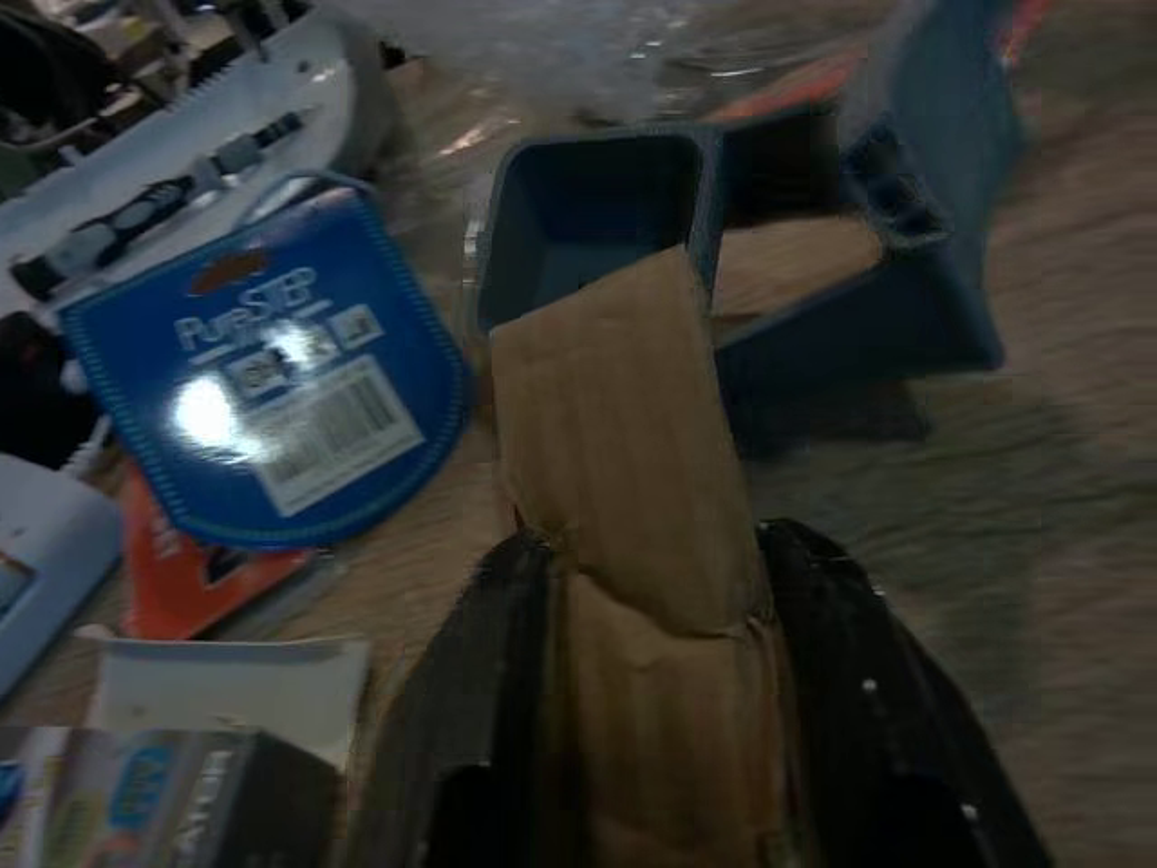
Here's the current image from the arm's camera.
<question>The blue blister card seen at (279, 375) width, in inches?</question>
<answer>3.1</answer>
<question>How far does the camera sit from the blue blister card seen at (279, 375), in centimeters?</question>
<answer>17.6</answer>
